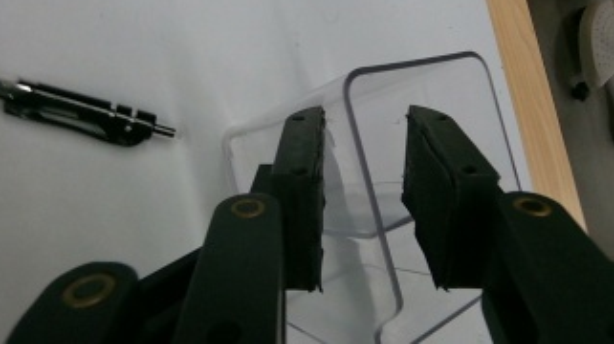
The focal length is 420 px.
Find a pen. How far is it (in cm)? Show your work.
Location: (69, 107)
Endpoints: (43, 121), (52, 87)
Size in pixels = √((52 - 43)² + (121 - 87)²) = 35 px
Physical size ≈ 1.3 cm
Distance = focal length × physical size / size in pixels = 420 × 1.3 / 35 = 15.6 cm
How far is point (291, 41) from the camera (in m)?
0.22
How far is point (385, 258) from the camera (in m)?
0.09
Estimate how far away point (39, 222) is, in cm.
14.9
